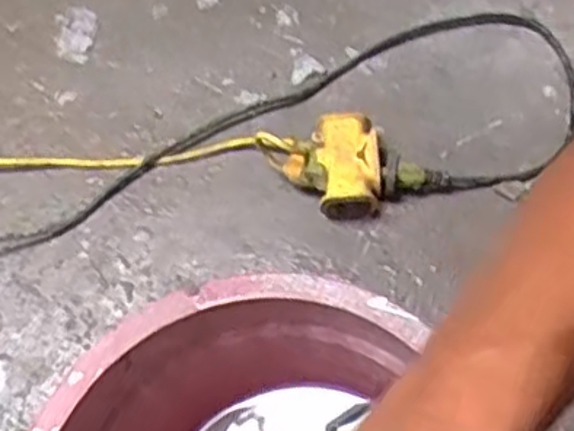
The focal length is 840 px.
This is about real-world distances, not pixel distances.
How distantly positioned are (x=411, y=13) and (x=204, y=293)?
416 millimetres

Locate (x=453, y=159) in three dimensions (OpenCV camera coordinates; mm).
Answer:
(150, -50, 744)

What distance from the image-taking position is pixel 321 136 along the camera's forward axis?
738 millimetres

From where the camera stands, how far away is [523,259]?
27.4cm

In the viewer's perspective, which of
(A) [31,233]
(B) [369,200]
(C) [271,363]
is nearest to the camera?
(C) [271,363]

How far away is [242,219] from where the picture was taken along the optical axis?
2.459 ft

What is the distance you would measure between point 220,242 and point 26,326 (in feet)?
0.581

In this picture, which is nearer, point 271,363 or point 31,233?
point 271,363

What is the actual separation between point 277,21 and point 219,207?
0.662 ft

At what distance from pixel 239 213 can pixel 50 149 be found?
20.1cm

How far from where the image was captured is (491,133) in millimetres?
740

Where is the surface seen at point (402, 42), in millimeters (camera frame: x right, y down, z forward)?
(112, -167, 800)

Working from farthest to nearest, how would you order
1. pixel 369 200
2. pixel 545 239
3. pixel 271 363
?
pixel 369 200 → pixel 271 363 → pixel 545 239

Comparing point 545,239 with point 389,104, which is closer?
point 545,239

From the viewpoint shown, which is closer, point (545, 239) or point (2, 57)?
point (545, 239)

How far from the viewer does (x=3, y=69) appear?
845mm

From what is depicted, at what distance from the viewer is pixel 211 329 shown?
0.521 metres

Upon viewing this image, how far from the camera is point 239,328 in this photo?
0.524 m

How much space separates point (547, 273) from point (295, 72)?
21.90 inches

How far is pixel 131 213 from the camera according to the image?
0.772m

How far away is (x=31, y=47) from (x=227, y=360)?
1.482ft

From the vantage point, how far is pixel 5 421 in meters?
0.713

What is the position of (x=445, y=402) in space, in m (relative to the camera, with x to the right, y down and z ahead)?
(0.045, 0.053, 0.241)
